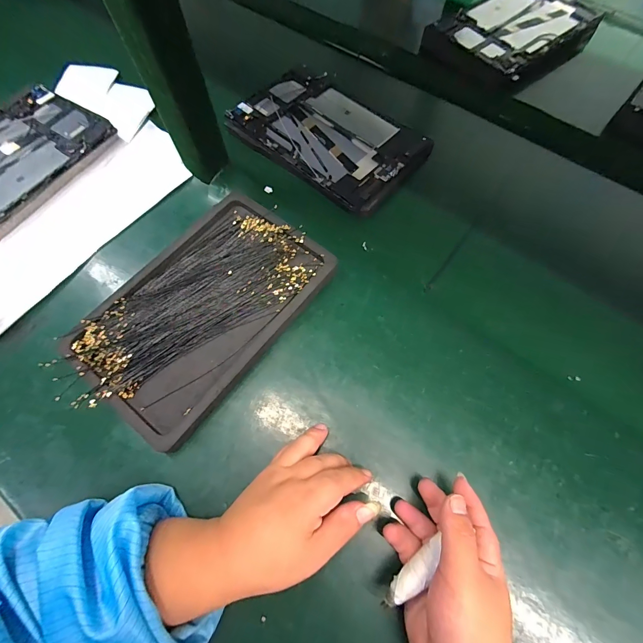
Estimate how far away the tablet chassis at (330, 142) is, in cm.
44.5
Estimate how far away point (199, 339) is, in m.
0.325
